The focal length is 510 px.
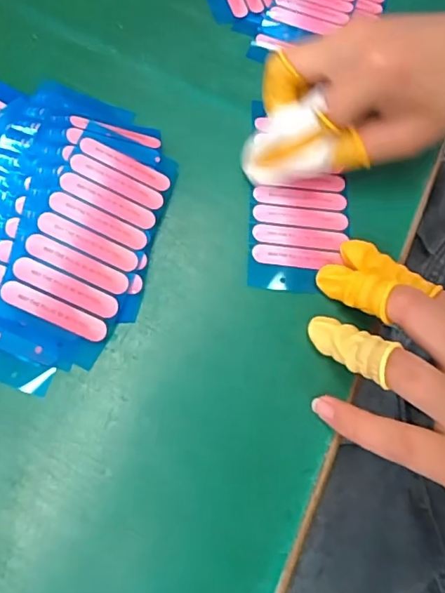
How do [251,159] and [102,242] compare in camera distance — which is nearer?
[102,242]

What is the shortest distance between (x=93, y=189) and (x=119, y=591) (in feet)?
0.55

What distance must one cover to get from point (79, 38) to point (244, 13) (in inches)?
4.49

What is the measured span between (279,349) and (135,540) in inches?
3.99

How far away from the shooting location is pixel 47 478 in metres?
0.24

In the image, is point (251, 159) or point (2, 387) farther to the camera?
point (251, 159)

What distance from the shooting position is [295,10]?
1.039ft

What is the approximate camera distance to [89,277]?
0.791 feet

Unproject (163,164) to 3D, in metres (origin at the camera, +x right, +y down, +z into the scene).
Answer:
(-0.033, -0.074, 0.271)

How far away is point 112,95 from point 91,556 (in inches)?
9.10

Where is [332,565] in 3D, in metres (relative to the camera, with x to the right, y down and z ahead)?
(0.064, 0.158, 0.375)

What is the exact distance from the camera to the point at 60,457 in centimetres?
23.9

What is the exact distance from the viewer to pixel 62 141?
246 mm

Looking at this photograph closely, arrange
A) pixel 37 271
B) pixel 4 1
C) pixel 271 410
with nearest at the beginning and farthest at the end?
pixel 37 271 → pixel 271 410 → pixel 4 1

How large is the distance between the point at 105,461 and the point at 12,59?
23.6 cm

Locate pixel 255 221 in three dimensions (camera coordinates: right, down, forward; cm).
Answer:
(1.7, -4.3, 27.9)

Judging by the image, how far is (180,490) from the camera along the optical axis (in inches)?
9.57

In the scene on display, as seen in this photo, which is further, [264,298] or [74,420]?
[264,298]

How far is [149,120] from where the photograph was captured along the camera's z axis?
287 mm

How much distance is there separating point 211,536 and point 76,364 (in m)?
0.09

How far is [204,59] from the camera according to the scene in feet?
1.00

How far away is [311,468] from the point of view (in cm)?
25.1

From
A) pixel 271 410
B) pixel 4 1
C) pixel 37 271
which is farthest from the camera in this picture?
pixel 4 1
